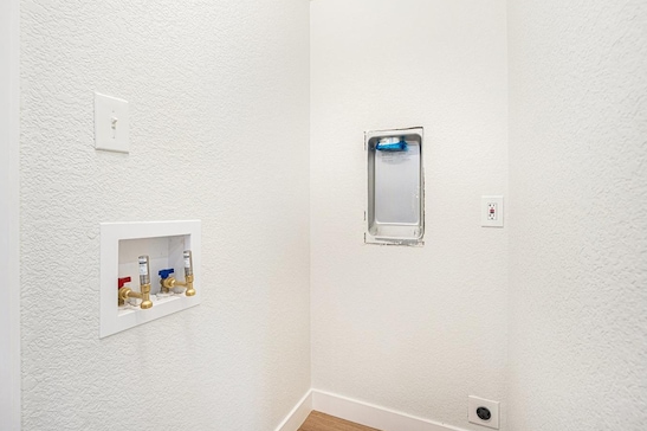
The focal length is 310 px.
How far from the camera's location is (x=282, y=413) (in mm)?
1449

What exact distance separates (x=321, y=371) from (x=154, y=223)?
1.29 meters

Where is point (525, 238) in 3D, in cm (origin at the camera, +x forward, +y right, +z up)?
(103, 66, -7)

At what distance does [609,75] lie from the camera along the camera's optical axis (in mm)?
468

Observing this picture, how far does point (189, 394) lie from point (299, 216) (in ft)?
2.93

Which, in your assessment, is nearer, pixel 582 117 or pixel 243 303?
pixel 582 117

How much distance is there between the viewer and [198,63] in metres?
0.93

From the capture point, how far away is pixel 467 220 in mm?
1407

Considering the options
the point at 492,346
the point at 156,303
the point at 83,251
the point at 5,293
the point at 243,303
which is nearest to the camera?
the point at 5,293

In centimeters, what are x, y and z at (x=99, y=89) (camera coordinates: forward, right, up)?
(67, -51, 29)

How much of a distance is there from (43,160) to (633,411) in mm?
1017

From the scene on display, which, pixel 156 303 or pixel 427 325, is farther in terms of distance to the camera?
pixel 427 325

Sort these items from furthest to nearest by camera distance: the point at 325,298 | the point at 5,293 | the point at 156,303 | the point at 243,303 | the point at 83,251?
the point at 325,298 → the point at 243,303 → the point at 156,303 → the point at 83,251 → the point at 5,293

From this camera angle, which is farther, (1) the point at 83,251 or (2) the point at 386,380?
(2) the point at 386,380

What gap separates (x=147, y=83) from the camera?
0.78 metres

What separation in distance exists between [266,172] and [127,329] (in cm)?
77

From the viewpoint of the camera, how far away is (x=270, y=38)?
1321 millimetres

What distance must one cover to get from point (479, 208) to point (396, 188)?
1.26ft

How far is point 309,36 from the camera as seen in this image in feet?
5.48

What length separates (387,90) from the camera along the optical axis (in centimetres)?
152

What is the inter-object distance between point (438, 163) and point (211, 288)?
112 cm

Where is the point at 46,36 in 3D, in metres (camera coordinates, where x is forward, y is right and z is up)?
(0.57, -0.54, 0.35)

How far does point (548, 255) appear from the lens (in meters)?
0.79
